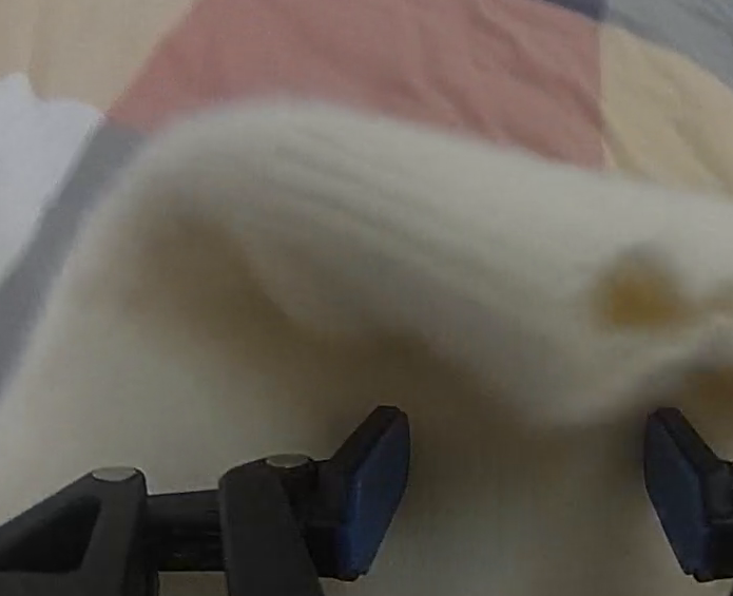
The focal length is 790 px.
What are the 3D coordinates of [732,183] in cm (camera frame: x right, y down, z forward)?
(17.3, -5.5, 35.2)

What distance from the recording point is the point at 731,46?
453 mm

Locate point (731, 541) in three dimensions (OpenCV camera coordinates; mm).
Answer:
(48, 34, 97)

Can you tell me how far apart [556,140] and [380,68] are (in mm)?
81

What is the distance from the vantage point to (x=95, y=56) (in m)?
0.28

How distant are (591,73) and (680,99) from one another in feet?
0.18

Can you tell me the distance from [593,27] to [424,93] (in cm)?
14.7

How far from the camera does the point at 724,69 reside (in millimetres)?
430

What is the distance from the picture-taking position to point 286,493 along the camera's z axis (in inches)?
4.08

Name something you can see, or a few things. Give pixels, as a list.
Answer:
- cream ribbed knit sweater [489, 256]

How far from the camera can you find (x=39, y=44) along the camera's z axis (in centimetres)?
27.1

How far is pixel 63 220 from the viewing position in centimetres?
22.5

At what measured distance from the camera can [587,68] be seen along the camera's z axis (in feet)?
1.24

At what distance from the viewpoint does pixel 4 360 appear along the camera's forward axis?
191 millimetres
